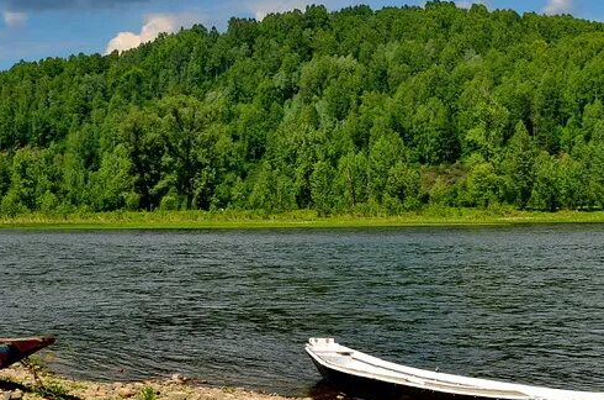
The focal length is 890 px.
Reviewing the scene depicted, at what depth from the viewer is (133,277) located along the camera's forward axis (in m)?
70.8

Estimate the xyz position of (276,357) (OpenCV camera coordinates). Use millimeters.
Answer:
(-1191, 6523, 38047)

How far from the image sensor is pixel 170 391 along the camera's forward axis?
1153 inches

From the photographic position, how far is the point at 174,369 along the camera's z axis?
115 ft

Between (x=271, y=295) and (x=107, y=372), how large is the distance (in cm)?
2477

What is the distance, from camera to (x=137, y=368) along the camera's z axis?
3490 centimetres

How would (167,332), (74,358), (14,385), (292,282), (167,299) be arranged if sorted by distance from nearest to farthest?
(14,385) → (74,358) → (167,332) → (167,299) → (292,282)

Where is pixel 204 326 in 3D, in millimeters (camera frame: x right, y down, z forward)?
(-5069, 6414, 45601)

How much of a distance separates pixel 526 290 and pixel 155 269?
3147cm

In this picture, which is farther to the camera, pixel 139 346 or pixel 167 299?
pixel 167 299

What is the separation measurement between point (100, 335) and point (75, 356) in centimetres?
556

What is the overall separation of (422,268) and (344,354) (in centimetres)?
4514

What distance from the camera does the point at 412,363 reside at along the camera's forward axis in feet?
122

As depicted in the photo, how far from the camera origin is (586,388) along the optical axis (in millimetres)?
33073

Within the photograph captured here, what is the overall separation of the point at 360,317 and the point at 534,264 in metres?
35.8

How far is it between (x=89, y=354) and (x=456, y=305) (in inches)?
942

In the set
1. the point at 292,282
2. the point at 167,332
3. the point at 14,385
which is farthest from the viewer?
the point at 292,282

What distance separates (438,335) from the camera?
4374cm

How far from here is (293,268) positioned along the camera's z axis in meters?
77.7

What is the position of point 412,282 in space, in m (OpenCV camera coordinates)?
(7.53, 5.79, 66.65)

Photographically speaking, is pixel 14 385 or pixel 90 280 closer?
pixel 14 385

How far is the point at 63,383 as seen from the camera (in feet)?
98.0

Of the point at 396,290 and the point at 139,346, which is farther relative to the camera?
the point at 396,290
